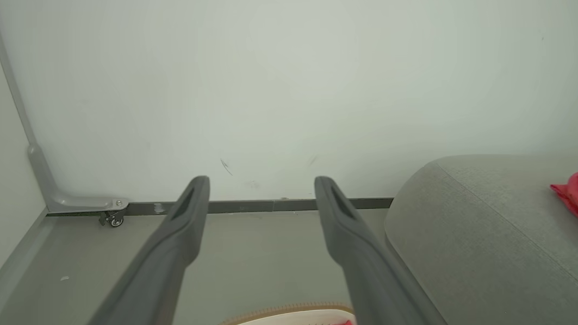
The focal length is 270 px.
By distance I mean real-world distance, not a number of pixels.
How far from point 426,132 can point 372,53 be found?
33.6cm

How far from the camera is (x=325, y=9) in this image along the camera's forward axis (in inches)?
24.79

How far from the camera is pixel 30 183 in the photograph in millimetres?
601

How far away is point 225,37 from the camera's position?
61.8cm

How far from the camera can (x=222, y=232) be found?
0.792 m

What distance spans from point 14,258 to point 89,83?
451mm

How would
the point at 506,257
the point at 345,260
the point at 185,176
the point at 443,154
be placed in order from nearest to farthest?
the point at 345,260 < the point at 506,257 < the point at 185,176 < the point at 443,154

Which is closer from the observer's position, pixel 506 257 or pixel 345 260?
pixel 345 260

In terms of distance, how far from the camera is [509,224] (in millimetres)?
452

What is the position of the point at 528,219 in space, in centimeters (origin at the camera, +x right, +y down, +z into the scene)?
(39.2, 9.4, 44.3)

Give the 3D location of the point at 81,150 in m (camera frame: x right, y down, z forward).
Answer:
(-0.568, -0.033, 0.669)

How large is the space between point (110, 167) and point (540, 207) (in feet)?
3.179

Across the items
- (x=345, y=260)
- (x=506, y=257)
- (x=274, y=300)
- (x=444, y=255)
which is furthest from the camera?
(x=274, y=300)

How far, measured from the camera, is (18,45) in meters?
0.526

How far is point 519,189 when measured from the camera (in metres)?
0.498

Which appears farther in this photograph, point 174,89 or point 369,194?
point 369,194

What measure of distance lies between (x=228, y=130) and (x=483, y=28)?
734 mm

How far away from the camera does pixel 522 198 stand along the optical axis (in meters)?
0.481

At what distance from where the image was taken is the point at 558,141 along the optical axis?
999mm

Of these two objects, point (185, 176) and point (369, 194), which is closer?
point (185, 176)

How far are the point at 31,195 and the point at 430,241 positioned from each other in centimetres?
96.1

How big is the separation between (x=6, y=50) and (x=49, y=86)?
0.113 metres

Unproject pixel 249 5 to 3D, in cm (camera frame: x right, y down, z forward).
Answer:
(-9.1, -36.0, 59.4)
